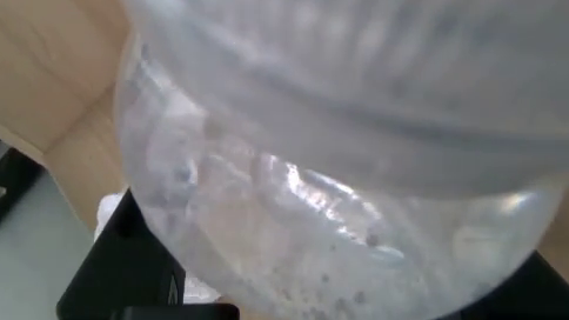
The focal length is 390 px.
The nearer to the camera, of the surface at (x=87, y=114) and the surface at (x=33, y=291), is the surface at (x=87, y=114).
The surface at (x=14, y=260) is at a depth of 1476 millimetres.
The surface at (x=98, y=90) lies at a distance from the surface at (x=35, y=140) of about 145 millimetres.
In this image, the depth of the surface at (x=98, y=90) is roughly 712 millimetres.
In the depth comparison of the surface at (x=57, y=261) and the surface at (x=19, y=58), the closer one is the surface at (x=19, y=58).
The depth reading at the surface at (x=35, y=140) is 664 millimetres.
